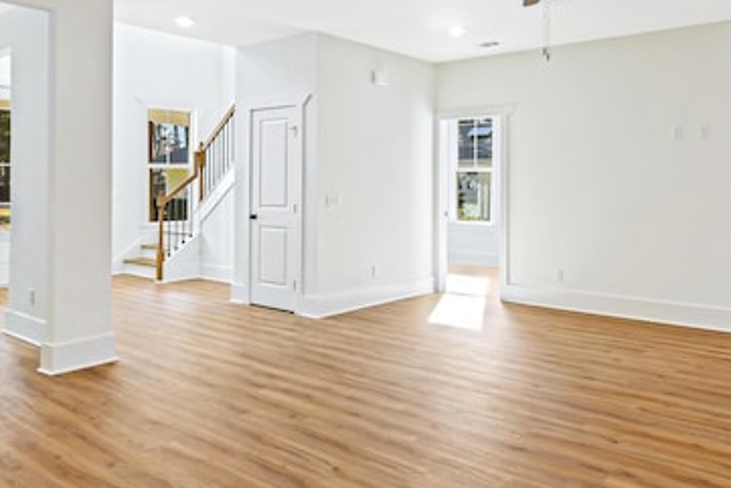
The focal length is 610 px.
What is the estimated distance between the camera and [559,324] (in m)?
5.72

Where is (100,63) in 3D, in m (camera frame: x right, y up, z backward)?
(-1.90, 1.31, -4.43)

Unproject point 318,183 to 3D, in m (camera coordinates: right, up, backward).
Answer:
(-0.45, 0.62, -6.06)

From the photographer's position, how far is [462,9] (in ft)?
16.4

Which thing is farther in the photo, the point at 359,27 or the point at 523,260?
the point at 523,260

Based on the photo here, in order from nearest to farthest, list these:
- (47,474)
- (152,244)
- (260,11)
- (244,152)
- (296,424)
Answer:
(47,474) → (296,424) → (260,11) → (244,152) → (152,244)

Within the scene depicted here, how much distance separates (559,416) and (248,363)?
227 cm

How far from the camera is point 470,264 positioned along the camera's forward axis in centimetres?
981

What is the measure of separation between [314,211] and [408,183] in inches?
59.0

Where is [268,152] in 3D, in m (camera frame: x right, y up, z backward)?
(-1.02, 0.98, -6.47)

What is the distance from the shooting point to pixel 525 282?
674 cm

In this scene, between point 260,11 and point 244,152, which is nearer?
point 260,11

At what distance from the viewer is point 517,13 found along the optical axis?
16.8 feet

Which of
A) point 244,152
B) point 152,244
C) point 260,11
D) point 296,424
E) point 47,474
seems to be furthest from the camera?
point 152,244

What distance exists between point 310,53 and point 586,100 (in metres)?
2.90

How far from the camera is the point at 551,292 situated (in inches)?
257

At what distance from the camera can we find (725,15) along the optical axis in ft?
16.5

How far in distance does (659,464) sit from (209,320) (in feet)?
14.1

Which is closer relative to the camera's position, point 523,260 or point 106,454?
point 106,454

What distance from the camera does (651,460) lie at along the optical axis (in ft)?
9.49

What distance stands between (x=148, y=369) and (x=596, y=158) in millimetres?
4613

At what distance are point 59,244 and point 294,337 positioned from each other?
6.52ft

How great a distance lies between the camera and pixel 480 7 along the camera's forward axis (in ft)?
16.2
